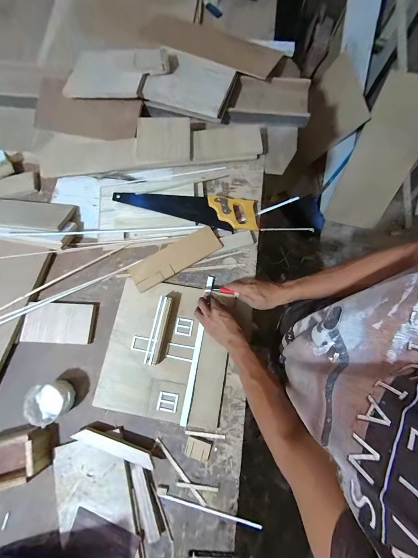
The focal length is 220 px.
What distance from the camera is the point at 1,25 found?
1028 millimetres

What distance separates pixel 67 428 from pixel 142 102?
3.137ft

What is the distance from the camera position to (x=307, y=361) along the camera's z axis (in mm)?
342

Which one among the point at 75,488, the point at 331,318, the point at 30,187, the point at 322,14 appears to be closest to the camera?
the point at 331,318

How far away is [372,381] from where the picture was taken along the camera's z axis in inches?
8.08

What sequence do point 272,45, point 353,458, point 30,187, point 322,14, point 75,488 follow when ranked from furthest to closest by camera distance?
point 322,14, point 272,45, point 30,187, point 75,488, point 353,458

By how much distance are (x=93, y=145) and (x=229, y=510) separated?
104.5 cm

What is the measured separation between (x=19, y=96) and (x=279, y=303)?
1084 mm

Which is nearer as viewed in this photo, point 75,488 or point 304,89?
point 75,488

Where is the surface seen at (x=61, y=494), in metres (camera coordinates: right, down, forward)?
(-0.334, 0.487, 0.496)

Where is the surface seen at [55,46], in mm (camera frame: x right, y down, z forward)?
(-648, -984, 926)

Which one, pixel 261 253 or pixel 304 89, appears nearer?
pixel 304 89

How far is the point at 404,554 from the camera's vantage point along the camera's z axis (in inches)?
5.27

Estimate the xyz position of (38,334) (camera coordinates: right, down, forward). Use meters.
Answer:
(-0.442, 0.143, 0.567)

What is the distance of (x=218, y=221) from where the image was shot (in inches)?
24.95

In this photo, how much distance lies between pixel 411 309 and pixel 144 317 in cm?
53.4

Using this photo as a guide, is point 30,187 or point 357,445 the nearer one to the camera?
point 357,445

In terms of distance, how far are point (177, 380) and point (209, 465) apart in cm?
20.4

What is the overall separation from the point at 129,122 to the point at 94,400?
2.694 ft

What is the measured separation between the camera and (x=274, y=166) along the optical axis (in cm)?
71.1

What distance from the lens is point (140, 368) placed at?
0.56 m

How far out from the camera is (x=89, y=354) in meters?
0.58

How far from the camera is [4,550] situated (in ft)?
1.55
